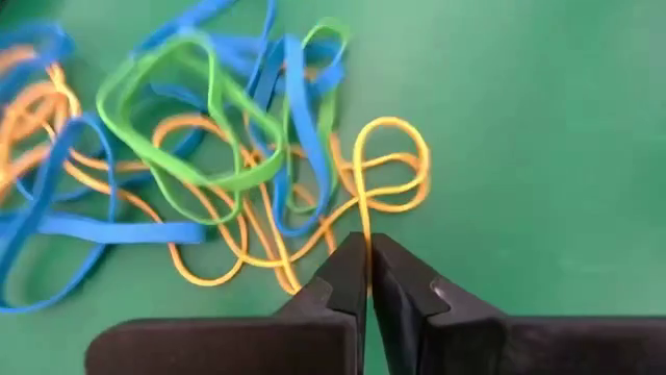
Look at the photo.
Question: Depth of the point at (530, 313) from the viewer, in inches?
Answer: 4.7 inches

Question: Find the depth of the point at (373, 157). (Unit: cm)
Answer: 12.9 centimeters

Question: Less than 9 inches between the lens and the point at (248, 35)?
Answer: Yes

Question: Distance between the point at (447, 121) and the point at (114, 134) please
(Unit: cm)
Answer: 12.4 centimeters

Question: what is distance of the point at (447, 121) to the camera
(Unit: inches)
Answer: 5.2 inches

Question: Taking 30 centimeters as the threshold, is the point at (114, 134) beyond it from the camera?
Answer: No

